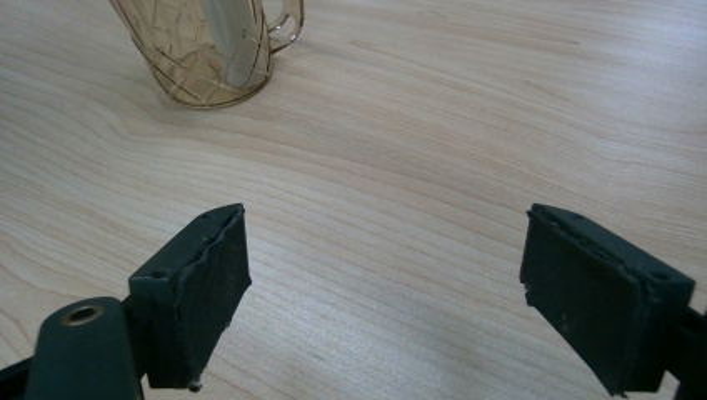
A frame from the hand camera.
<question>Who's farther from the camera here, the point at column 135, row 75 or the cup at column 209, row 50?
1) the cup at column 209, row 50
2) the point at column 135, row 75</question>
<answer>2</answer>
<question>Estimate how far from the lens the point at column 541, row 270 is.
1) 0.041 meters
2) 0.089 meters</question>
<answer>2</answer>
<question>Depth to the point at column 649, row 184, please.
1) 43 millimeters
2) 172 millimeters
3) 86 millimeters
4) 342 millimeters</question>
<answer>2</answer>
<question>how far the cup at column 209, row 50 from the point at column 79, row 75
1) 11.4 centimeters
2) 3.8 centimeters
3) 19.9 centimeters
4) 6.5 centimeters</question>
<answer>1</answer>
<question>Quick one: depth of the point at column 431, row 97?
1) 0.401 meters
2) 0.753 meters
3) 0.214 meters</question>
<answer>3</answer>
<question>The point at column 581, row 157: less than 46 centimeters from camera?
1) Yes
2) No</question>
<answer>1</answer>
